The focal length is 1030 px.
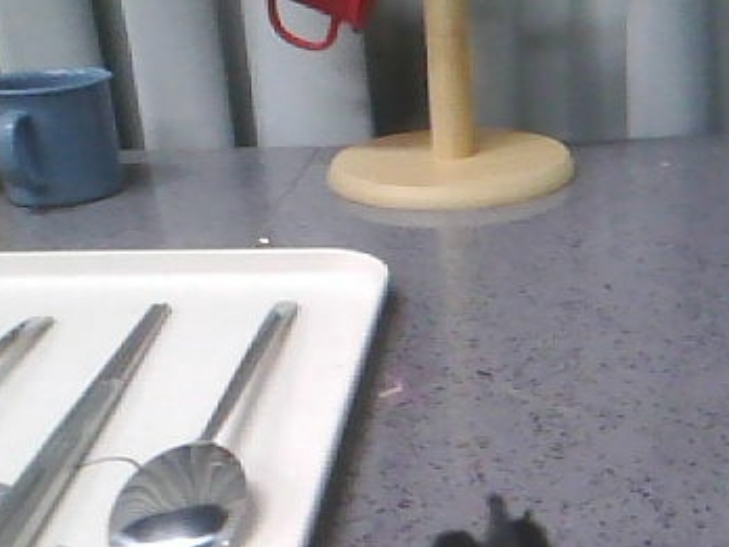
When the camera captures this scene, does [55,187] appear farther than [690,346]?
Yes

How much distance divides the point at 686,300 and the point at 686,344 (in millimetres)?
44

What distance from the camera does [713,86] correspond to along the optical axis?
0.689m

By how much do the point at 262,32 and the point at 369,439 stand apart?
1.418 ft

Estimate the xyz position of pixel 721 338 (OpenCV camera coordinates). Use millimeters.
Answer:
(137, 25, 384)

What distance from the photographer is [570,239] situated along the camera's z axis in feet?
1.656

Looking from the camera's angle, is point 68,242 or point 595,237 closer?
point 595,237

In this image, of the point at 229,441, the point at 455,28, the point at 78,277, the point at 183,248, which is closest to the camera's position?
the point at 229,441

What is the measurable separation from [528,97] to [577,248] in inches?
9.56

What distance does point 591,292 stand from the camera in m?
0.440

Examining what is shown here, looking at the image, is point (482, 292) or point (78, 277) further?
point (78, 277)

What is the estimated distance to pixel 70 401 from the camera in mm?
377

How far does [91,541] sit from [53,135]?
356 mm

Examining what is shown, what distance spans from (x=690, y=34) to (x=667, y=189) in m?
0.150

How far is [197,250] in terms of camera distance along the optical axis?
0.530 m

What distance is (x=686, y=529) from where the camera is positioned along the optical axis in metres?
0.274

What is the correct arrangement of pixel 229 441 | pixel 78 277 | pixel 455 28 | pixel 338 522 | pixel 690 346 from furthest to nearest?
pixel 455 28 → pixel 78 277 → pixel 690 346 → pixel 229 441 → pixel 338 522

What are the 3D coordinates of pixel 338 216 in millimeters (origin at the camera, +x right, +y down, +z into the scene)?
(-14, -31, 568)

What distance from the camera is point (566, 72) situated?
0.705m

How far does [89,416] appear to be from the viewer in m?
0.359

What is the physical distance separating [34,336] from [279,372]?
0.112 m

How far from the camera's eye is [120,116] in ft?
2.453

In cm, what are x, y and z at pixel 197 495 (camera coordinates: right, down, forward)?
(-4.6, 6.2, 29.2)
